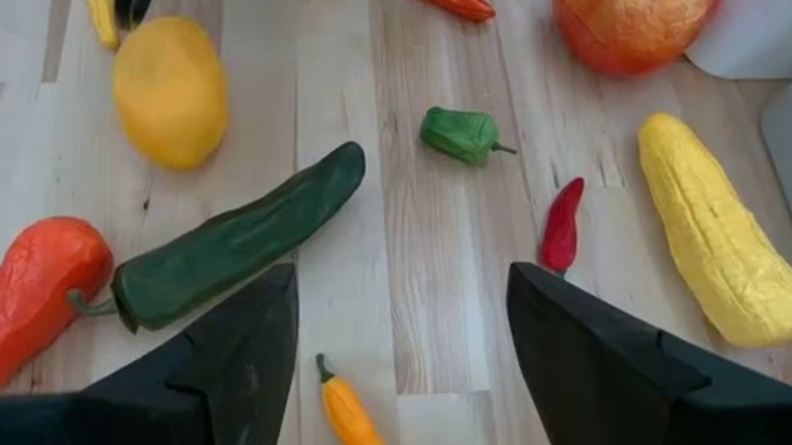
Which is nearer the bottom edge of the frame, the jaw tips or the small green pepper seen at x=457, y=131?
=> the jaw tips
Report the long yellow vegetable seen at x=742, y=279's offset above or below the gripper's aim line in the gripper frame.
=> down: 57 mm
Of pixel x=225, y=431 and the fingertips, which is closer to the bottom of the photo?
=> pixel x=225, y=431
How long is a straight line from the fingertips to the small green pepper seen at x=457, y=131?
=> 170 mm
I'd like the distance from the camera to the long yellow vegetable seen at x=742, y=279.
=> 228 mm
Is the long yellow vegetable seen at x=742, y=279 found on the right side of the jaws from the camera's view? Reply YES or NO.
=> YES
